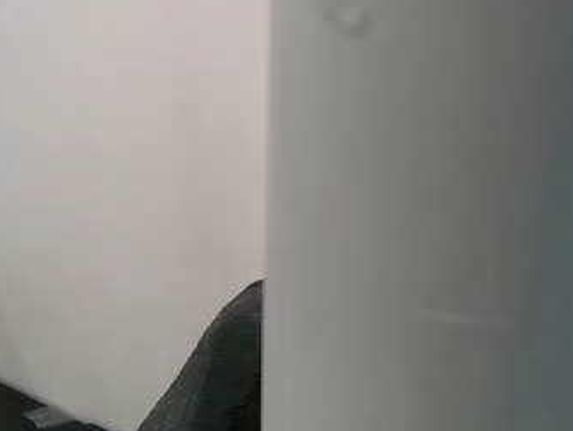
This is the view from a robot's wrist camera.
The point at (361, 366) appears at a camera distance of 6.2cm.
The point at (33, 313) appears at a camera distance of 82.8cm.
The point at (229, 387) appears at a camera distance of 7.4cm.
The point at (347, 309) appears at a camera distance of 6.2cm.
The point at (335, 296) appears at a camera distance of 6.2cm.
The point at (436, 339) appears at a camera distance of 5.8cm.
